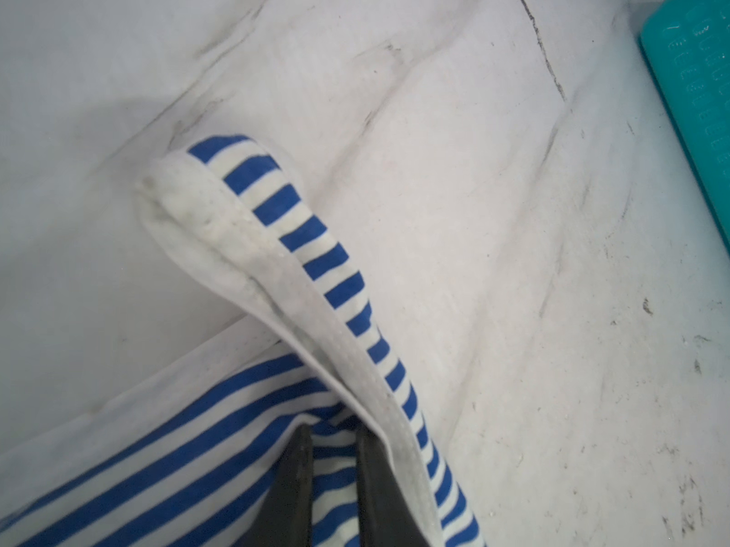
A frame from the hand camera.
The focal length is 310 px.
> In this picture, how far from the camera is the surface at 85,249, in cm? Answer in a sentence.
The z-distance from the camera to the surface at 85,249 is 8 centimeters.
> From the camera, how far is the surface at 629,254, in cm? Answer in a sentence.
Relative to the camera, the surface at 629,254 sits at a depth of 20 centimeters.
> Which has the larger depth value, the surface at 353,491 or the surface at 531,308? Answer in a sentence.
Out of the surface at 353,491 and the surface at 531,308, the one further from the camera is the surface at 531,308.
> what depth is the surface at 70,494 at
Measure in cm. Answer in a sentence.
Looking through the camera, the surface at 70,494 is about 7 centimeters away.
